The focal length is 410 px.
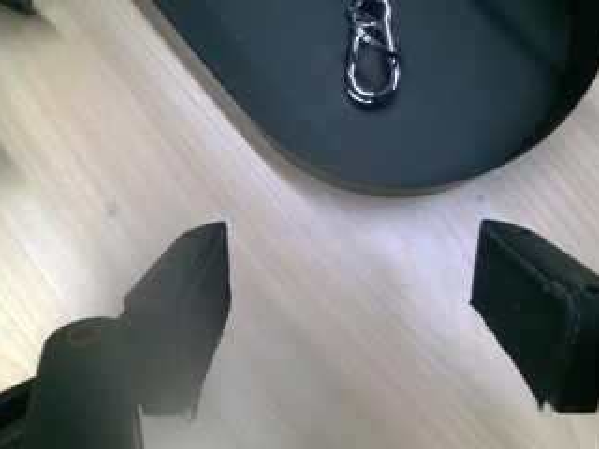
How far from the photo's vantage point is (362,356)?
6.73 inches

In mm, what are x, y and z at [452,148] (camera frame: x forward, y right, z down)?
(172, 66, -33)

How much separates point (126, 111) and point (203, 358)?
147mm

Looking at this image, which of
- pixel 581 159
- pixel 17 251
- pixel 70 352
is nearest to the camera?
pixel 70 352

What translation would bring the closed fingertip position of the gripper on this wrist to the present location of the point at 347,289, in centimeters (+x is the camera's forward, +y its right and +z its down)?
(6.2, 0.7, 2.1)

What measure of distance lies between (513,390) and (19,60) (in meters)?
0.267

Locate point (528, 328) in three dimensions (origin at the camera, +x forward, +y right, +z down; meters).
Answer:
(0.078, 0.045, 0.021)

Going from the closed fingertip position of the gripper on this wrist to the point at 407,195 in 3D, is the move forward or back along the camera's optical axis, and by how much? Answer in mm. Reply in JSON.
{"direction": "forward", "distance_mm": 57}

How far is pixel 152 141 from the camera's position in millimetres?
187

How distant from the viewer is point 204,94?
186 mm

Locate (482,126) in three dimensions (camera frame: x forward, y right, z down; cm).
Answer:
(17.2, 7.9, -4.2)

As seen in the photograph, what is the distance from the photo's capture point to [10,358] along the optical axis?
0.186 meters

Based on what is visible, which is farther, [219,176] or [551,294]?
[219,176]

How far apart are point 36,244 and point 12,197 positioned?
25 mm

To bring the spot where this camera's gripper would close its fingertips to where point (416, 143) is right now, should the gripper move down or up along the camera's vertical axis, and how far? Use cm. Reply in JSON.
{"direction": "up", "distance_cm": 4.2}

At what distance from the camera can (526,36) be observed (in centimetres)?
17.1

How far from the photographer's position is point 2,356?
0.610 feet

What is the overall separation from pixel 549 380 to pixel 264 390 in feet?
0.412

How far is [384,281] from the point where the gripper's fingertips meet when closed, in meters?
0.067

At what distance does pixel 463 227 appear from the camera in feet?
0.562

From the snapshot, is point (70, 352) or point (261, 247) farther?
point (261, 247)

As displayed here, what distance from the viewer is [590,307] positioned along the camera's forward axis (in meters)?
0.064

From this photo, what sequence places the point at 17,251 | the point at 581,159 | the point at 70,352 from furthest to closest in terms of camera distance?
the point at 17,251
the point at 581,159
the point at 70,352

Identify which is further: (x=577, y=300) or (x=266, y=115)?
(x=266, y=115)

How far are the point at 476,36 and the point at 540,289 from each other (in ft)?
0.465

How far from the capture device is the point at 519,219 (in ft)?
0.555
